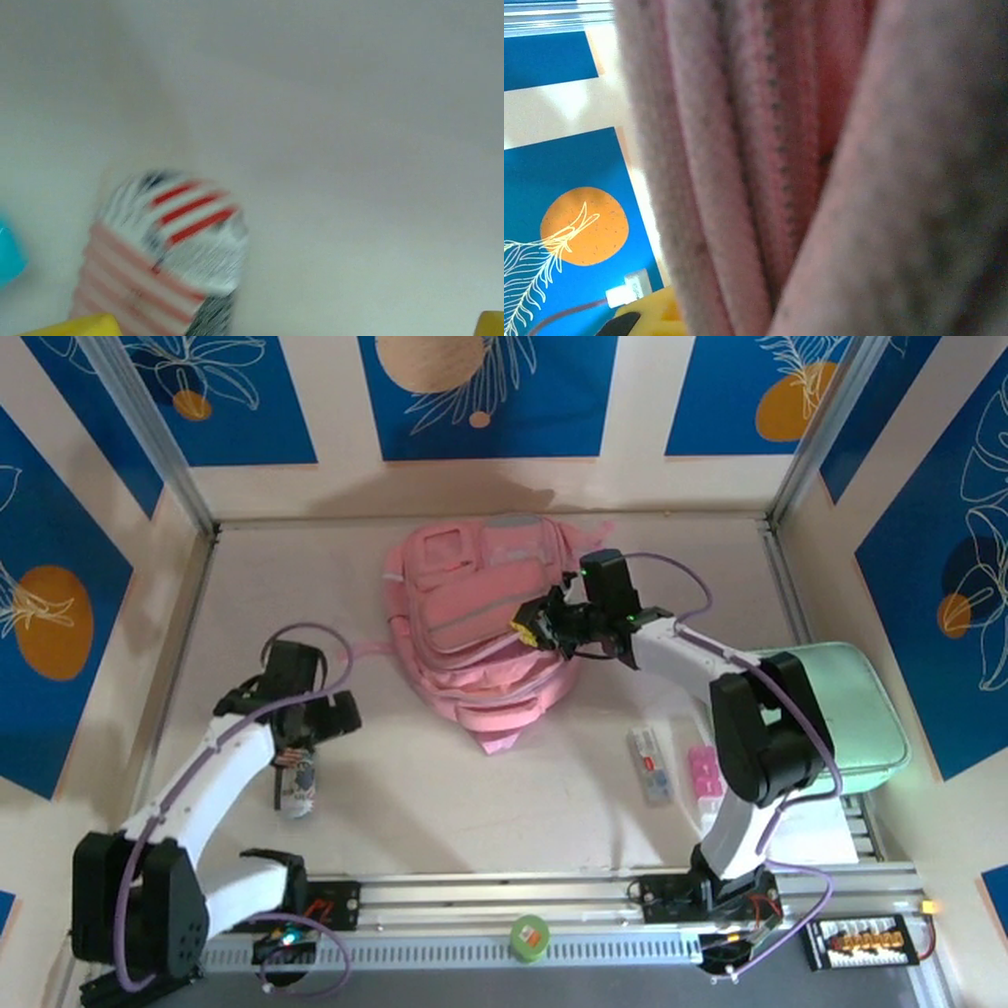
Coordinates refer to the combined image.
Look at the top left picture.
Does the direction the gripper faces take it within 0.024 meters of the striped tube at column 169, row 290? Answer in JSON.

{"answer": false}

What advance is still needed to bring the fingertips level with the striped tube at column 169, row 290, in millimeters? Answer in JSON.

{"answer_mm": 32}

